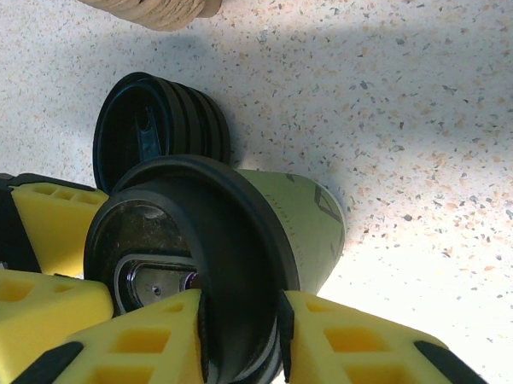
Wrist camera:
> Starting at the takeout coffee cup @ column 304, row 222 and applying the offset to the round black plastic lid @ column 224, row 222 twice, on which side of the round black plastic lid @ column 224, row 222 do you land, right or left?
left
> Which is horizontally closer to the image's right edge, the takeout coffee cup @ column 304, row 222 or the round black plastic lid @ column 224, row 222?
the takeout coffee cup
